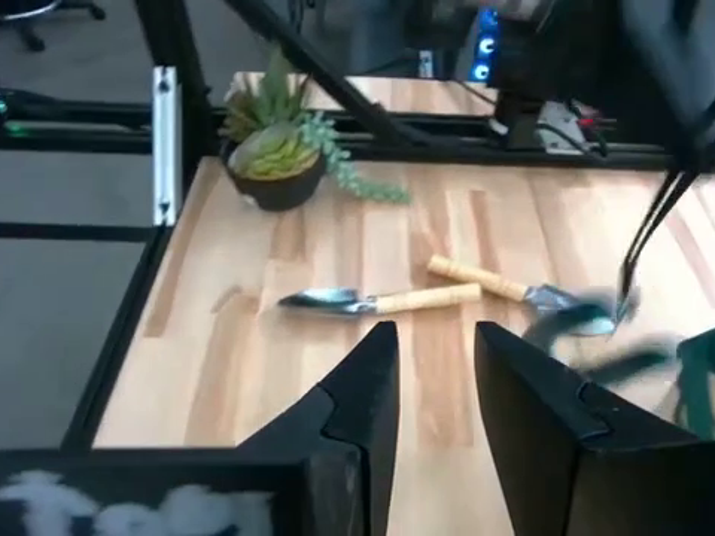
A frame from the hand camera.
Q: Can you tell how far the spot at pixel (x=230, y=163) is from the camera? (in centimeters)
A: 47.5 cm
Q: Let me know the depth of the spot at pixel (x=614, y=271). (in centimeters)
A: 45.3 cm
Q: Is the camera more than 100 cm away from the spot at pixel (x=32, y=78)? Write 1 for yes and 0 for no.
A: 1
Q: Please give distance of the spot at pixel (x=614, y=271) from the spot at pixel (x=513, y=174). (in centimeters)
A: 16.0 cm
